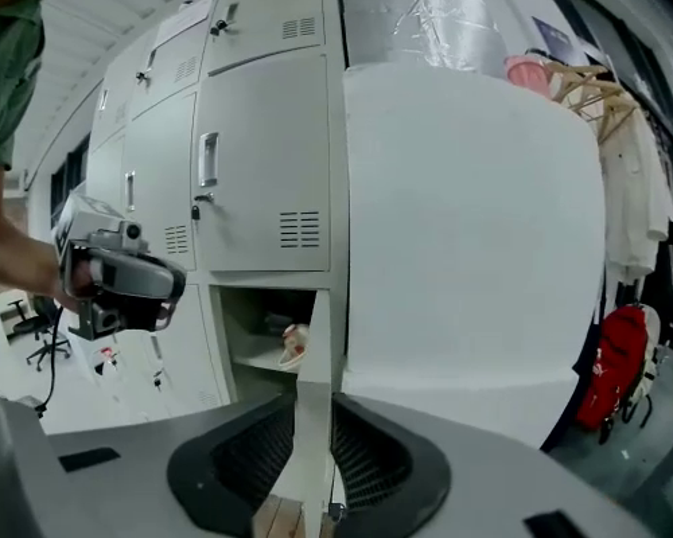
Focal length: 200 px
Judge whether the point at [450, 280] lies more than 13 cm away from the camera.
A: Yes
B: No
A

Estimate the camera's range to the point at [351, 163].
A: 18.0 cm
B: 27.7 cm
B

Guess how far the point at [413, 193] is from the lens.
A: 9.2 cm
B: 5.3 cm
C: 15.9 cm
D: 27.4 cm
D

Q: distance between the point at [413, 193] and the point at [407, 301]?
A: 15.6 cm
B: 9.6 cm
A

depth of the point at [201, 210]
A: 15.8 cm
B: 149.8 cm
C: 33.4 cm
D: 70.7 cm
C

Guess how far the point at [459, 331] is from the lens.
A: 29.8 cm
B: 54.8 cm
A

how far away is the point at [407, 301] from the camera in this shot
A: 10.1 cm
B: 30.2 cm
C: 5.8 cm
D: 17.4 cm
B

